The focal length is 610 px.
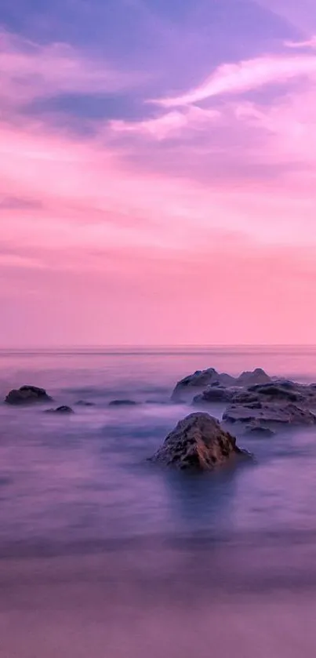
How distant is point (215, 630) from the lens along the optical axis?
5148mm

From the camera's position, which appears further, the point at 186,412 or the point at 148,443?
the point at 186,412

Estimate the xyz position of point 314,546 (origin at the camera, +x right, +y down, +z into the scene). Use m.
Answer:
(1.92, 2.67, 7.47)

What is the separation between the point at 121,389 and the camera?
36438mm

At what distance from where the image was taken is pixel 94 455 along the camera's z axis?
14.4 metres

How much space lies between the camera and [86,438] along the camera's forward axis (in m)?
17.0

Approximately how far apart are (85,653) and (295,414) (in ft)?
47.5

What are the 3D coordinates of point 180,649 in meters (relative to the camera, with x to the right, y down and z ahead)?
(0.18, 2.54, 4.82)

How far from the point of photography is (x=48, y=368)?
196ft

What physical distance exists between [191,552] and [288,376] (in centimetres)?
4153

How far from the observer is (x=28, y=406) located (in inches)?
979

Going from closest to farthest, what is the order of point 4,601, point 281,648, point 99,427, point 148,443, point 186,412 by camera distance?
point 281,648 → point 4,601 → point 148,443 → point 99,427 → point 186,412

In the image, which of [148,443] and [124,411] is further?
[124,411]

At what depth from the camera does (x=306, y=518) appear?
880 centimetres

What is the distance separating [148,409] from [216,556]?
18.0 metres

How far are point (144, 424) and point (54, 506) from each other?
10.6 metres

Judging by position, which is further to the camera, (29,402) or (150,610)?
(29,402)

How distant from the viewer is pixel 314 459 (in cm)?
1348

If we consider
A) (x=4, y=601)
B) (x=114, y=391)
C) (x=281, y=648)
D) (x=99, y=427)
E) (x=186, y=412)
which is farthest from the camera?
(x=114, y=391)

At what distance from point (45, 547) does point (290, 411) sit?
12540 millimetres

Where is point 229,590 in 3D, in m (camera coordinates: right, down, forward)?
(0.70, 2.58, 6.01)

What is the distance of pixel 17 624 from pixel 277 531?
3998 millimetres

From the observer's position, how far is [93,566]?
22.1 ft
